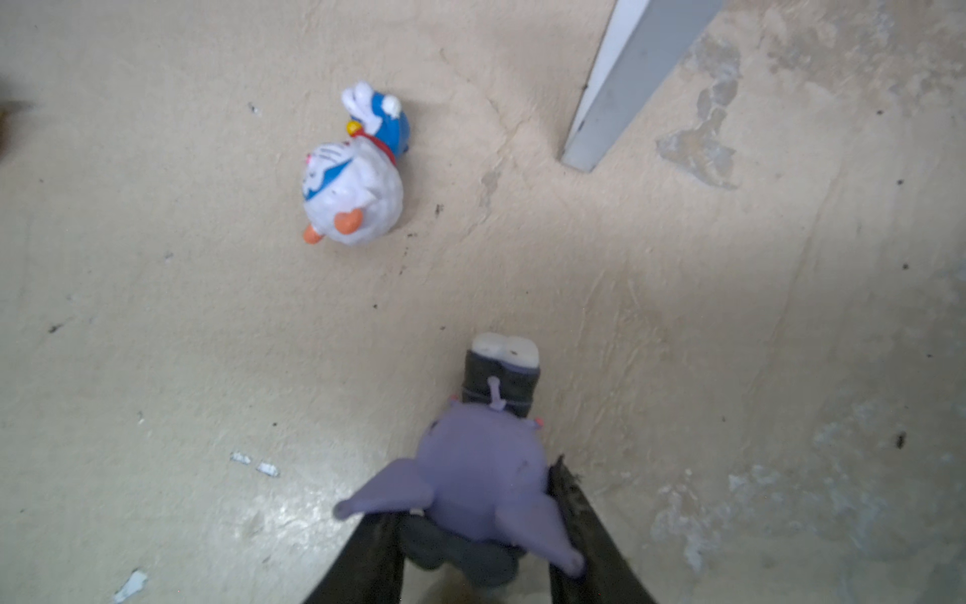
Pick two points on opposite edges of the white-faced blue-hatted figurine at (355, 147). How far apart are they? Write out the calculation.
True size ~ 4.7 cm
Opposite edges: (347, 244), (362, 81)
Size in pixels = sqrt((362 - 347)**2 + (244 - 81)**2) = 164 px
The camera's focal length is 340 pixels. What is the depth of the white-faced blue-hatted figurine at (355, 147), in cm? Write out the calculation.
Distance = focal length * true size / size in pixels = 340 * 4.7 / 164 = 9.7 cm
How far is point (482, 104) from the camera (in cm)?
12.7
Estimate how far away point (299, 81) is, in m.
0.126
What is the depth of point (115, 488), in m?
0.110
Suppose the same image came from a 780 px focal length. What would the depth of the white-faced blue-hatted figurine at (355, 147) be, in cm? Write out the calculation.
Distance = focal length * true size / size in pixels = 780 * 4.7 / 164 = 22.4 cm
